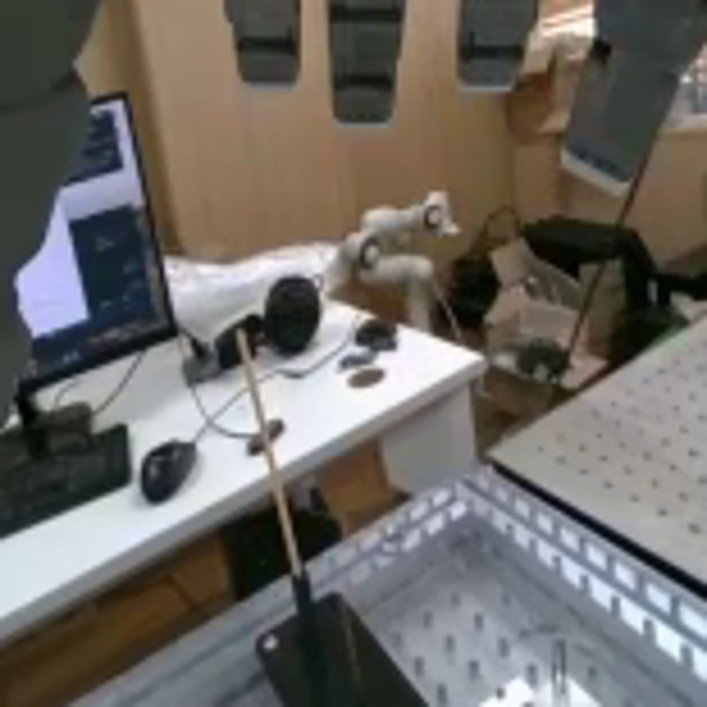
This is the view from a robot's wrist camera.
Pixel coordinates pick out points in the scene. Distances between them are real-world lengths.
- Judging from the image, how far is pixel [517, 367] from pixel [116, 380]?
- Just about 155.5cm.
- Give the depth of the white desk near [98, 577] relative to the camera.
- Roughly 69.8cm from the viewpoint.
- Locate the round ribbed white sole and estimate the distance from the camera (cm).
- I'd need a view that shows the round ribbed white sole, and this one doesn't.
